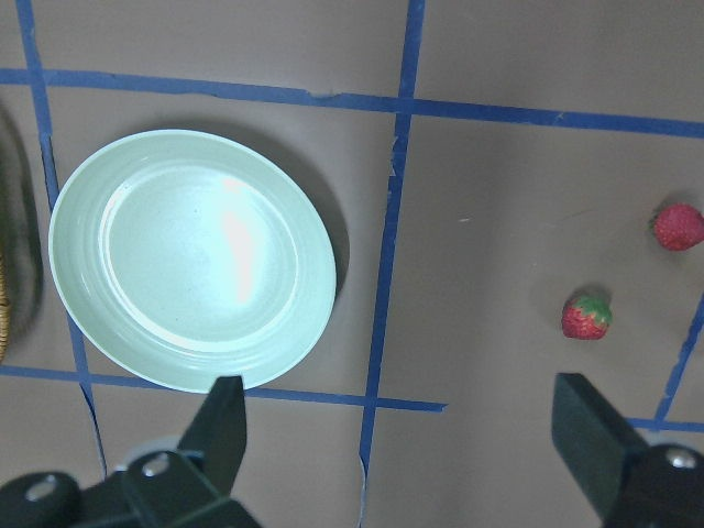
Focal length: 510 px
(1) Is the fingertip distance to the plate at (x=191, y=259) shorter than 600 mm? Reply YES or NO.
Solution: YES
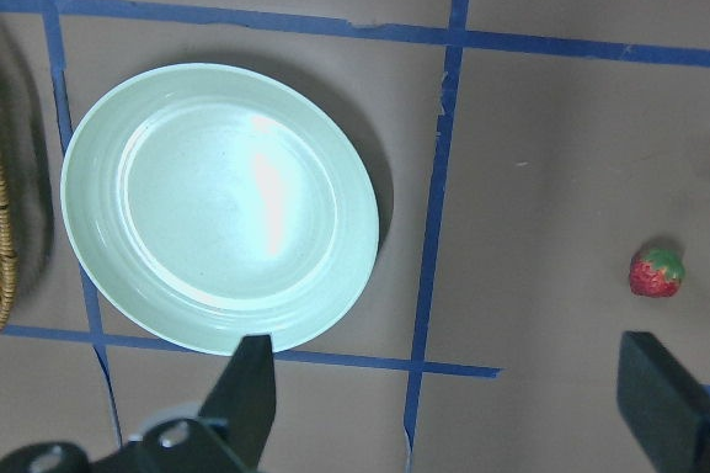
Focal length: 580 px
(2) Is the fingertip distance to the plate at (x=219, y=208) shorter than 200 mm? Reply YES or NO.
Solution: NO
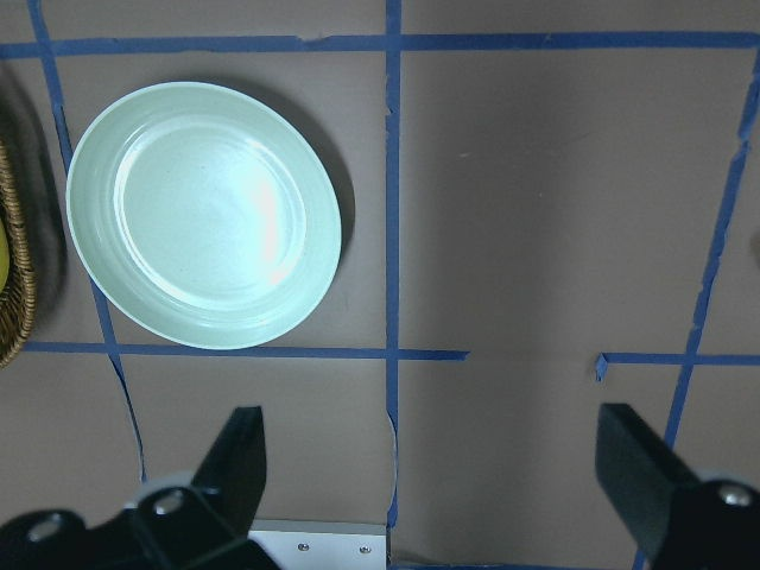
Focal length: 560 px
(3) Is the fingertip distance to the plate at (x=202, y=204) shorter than 200 mm? Reply YES or NO.
Solution: NO
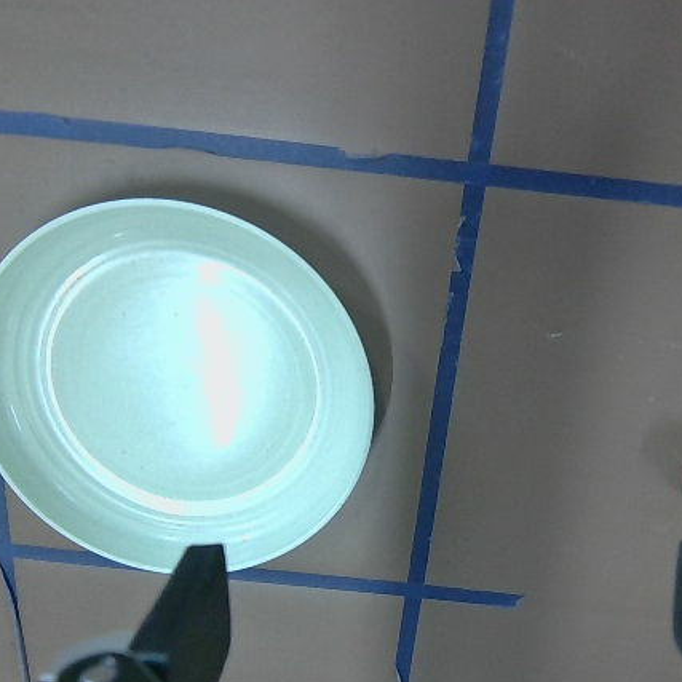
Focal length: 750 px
(4) Is the fingertip distance to the plate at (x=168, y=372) shorter than 600 mm? Reply YES or NO.
Solution: YES
